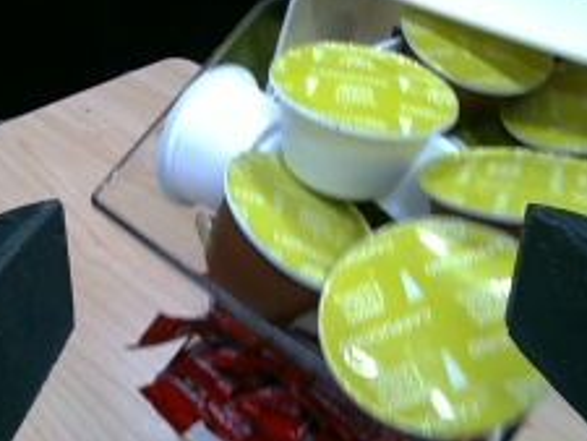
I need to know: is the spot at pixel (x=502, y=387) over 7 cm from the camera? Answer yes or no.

yes

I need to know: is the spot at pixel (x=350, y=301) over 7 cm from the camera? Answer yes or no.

yes

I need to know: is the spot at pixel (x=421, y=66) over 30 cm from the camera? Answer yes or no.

no

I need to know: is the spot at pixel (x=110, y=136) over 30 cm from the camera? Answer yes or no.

yes

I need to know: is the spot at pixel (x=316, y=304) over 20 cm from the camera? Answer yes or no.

no

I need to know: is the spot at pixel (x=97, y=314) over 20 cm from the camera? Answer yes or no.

yes

